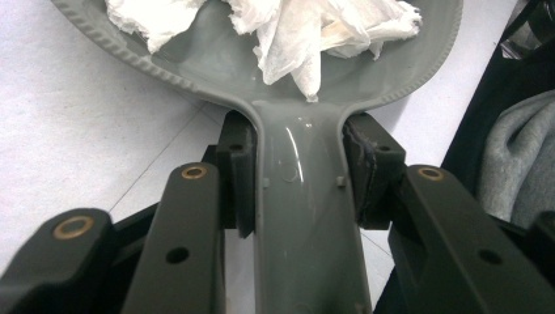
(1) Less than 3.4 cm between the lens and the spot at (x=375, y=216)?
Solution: No.
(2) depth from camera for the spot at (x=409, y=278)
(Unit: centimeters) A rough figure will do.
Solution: About 7 cm.
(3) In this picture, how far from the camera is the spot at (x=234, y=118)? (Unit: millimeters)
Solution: About 99 mm.
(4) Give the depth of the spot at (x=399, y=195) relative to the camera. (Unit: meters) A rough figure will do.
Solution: About 0.08 m.
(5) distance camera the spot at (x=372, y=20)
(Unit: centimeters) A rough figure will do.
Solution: About 12 cm.
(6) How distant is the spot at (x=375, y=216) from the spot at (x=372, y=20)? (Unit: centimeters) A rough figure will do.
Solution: About 8 cm.
